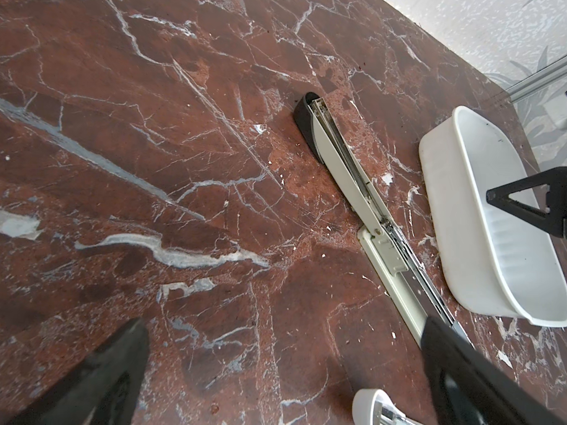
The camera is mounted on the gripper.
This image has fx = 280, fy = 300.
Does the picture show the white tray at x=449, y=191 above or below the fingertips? above
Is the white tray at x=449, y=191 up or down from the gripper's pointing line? down
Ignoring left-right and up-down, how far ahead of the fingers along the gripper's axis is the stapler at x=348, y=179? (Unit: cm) 17.8 centimeters
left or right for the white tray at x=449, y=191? right
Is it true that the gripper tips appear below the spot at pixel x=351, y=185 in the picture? yes
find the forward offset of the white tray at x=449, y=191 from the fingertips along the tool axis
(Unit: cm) 22.8 centimeters
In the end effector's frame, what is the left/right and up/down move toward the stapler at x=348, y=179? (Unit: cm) 6.5 centimeters right, then 4.0 centimeters down
